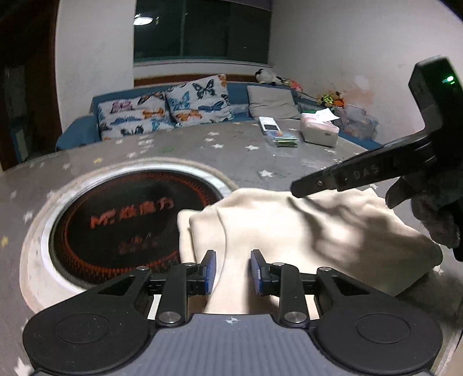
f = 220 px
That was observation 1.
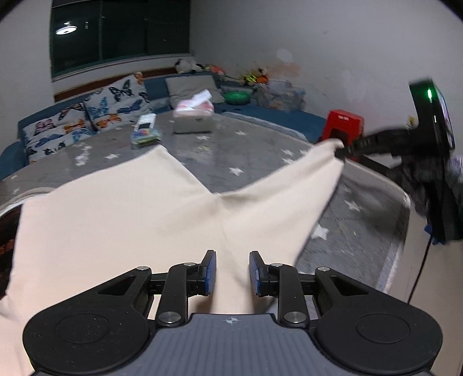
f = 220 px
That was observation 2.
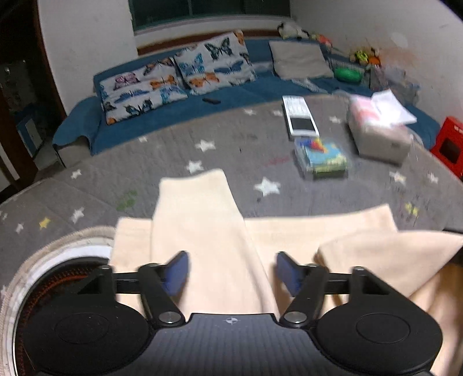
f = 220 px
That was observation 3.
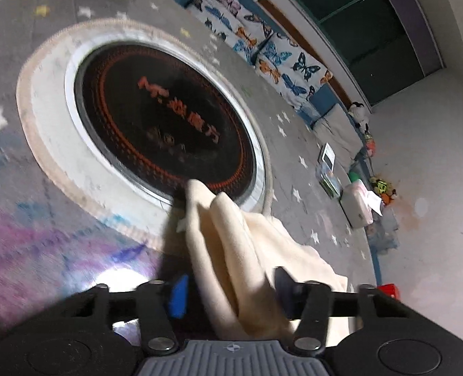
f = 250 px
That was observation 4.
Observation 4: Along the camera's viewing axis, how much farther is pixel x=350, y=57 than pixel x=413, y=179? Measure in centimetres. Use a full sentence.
Relative to pixel x=413, y=179, pixel x=350, y=57 is further back by 42.9 cm.
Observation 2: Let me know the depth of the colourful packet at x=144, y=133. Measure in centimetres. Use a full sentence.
The image puts the colourful packet at x=144, y=133 at a depth of 41.2 cm.
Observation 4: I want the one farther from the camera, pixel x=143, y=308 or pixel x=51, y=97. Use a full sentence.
Looking at pixel x=143, y=308 and pixel x=51, y=97, the one further back is pixel x=51, y=97.
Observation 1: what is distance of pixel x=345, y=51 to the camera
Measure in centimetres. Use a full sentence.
Looking through the camera, pixel x=345, y=51 is about 169.0 cm away.
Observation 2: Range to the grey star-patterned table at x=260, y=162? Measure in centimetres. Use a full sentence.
Measured from the camera, the grey star-patterned table at x=260, y=162 is 35.0 cm away.
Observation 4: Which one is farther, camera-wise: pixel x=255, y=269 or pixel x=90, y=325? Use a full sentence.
When pixel x=255, y=269 and pixel x=90, y=325 are compared by camera distance, the farther is pixel x=255, y=269.
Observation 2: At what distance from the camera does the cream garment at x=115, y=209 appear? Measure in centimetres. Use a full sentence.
The range from the camera to the cream garment at x=115, y=209 is 23.6 cm.
